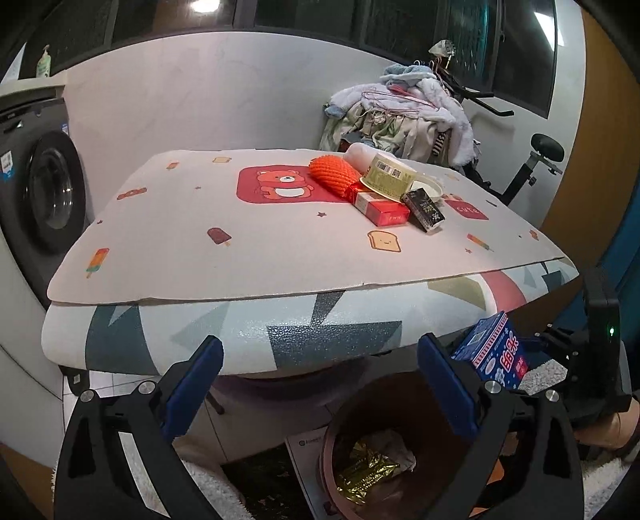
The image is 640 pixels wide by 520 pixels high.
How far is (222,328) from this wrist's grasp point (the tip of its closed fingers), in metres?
0.096

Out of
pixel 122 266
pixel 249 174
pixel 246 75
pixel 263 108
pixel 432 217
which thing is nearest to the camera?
pixel 122 266

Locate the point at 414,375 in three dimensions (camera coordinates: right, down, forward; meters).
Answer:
(0.145, 0.165, 0.326)

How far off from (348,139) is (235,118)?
1.864 ft

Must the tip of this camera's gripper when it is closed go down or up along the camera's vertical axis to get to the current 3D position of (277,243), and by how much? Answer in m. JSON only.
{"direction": "up", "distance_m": 0.060}

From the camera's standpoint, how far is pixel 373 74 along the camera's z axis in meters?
1.120

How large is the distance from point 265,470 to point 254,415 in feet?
0.507

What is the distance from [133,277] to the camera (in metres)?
0.202

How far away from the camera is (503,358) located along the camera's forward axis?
0.181 meters

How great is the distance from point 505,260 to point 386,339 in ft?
0.924

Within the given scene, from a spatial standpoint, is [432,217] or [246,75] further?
[246,75]

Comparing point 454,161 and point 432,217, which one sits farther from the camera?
point 454,161

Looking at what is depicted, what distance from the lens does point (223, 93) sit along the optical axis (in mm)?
889

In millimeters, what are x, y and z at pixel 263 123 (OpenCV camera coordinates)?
(-280, -728, 1088)

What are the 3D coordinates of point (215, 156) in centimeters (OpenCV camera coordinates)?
(-24.7, -26.4, 51.6)

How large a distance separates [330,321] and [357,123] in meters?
1.160

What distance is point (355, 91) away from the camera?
106.5 centimetres

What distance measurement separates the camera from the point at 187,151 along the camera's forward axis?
0.534 m

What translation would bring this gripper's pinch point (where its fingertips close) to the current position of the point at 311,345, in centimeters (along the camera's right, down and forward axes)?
(-0.5, 2.9, 5.9)

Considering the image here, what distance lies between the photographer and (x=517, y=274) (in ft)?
0.969

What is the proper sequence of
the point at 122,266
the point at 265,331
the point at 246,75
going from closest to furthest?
the point at 265,331 < the point at 122,266 < the point at 246,75

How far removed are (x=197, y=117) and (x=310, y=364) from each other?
119.9 centimetres

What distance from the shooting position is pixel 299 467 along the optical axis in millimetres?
395

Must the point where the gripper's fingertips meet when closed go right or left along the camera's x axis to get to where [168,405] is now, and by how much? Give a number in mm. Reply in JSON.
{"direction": "left", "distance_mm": 49}

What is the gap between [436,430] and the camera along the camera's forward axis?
1.135ft

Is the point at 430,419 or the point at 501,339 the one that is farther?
the point at 430,419

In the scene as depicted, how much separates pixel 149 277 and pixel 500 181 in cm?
172.3
